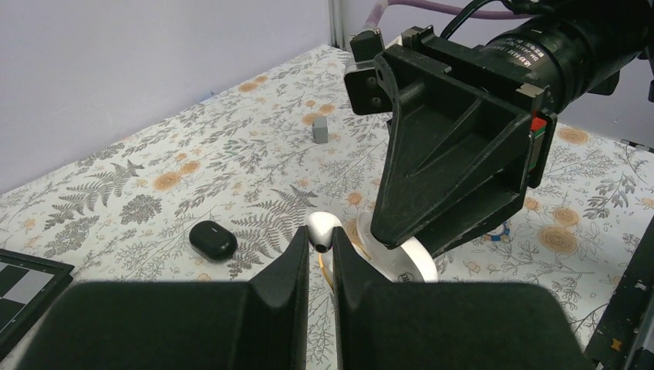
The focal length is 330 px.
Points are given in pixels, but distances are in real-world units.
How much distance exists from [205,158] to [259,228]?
190mm

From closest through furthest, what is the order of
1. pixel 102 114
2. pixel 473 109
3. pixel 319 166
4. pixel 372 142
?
pixel 473 109
pixel 319 166
pixel 372 142
pixel 102 114

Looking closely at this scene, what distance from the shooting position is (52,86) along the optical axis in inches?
19.79

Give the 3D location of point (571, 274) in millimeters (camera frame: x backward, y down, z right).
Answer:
(-343, 90, 254)

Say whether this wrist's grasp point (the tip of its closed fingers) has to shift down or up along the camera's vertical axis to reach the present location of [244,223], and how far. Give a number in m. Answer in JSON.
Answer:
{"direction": "down", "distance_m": 0.028}

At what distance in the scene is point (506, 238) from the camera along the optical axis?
1.253 feet

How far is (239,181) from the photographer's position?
1.616ft

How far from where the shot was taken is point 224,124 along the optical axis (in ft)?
2.002

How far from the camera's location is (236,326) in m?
0.036

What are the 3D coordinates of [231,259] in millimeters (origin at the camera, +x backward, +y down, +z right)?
(-396, 85, -116)

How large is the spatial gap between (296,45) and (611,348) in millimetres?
767

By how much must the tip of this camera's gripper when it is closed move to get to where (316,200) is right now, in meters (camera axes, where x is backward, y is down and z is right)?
(-0.302, -0.002, -0.014)

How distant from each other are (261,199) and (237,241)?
73mm

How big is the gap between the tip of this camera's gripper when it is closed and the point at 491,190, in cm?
9.1

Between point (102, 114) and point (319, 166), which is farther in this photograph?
point (102, 114)

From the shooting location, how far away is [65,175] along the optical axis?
1.782 feet

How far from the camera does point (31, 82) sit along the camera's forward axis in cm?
48.4

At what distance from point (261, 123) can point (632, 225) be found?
0.545 metres

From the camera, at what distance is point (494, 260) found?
364mm

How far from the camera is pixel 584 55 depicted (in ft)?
0.580

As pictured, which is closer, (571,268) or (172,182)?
(571,268)

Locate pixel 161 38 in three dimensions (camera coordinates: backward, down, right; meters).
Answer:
(-0.577, -0.263, -0.294)

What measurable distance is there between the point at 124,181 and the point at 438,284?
586 mm

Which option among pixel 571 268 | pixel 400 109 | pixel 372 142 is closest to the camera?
pixel 400 109

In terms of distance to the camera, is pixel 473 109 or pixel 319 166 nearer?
pixel 473 109

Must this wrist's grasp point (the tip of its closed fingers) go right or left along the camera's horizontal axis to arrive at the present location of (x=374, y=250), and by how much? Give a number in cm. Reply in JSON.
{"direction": "right", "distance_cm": 2.3}

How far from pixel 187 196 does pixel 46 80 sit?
283 mm
